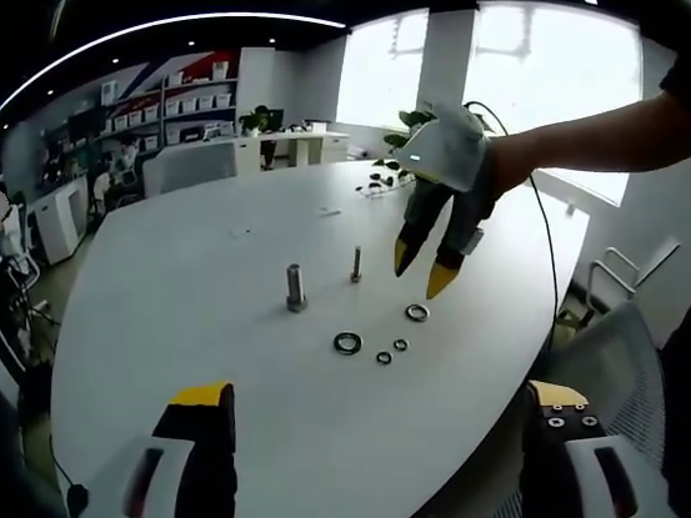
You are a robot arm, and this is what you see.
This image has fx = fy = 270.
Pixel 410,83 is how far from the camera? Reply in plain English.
The camera is 289.1 cm from pixel 410,83.

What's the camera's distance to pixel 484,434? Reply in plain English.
I'd estimate 20.5 cm.

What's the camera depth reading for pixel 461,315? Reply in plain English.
37.6 cm from the camera.

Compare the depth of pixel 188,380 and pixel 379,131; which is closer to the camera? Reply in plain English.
The nearer one is pixel 188,380.

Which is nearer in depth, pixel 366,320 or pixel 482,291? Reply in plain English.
It's pixel 366,320.

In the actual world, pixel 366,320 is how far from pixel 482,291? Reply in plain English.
23.3 cm or so.

